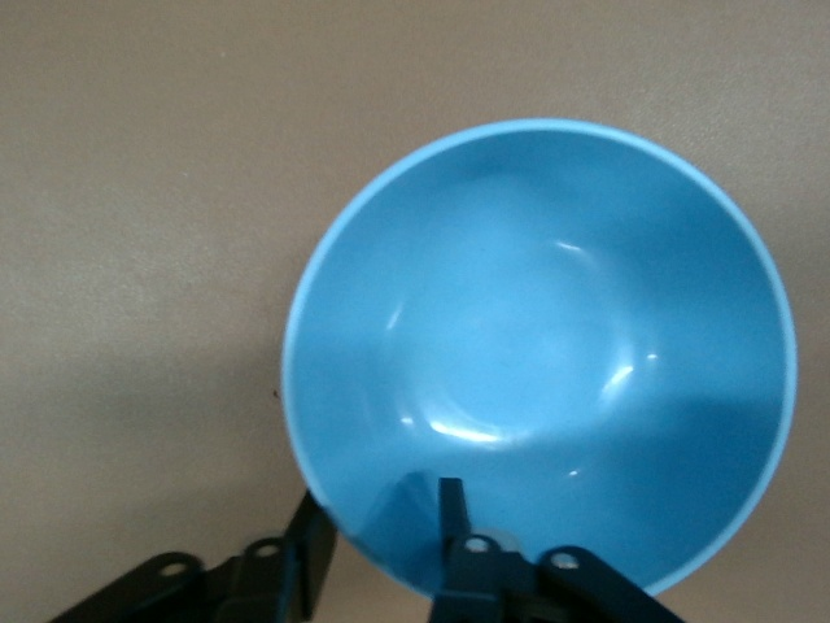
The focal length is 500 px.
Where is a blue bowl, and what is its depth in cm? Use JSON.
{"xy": [540, 317], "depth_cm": 17.0}
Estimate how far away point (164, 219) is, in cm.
18.4
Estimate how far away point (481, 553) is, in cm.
11.4
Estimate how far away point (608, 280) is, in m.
0.162
